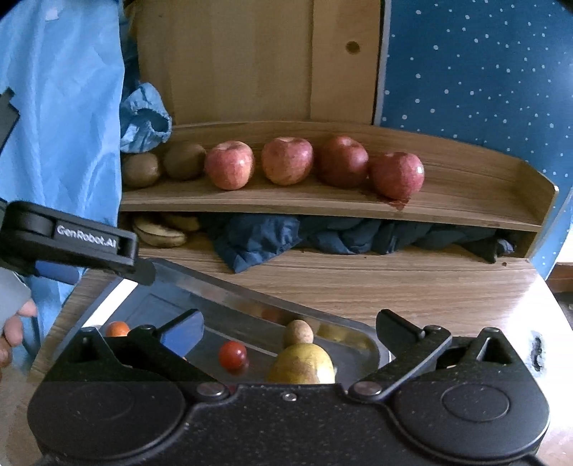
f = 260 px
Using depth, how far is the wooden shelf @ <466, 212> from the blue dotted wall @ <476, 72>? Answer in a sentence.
My estimate is 22 centimetres.
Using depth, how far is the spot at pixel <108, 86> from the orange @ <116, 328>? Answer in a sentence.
My estimate is 31 centimetres.
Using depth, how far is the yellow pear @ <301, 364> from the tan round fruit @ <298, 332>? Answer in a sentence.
My estimate is 5 centimetres.
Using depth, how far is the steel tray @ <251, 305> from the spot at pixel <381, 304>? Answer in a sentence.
My estimate is 14 centimetres.
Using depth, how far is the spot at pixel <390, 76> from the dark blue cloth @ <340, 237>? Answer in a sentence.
My estimate is 24 centimetres.
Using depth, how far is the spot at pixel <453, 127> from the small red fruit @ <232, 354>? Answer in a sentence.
My estimate is 42 centimetres.
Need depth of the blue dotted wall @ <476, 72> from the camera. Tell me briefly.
Roughly 25 centimetres.
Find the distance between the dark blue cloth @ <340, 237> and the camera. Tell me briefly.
Roughly 34 centimetres from the viewpoint.
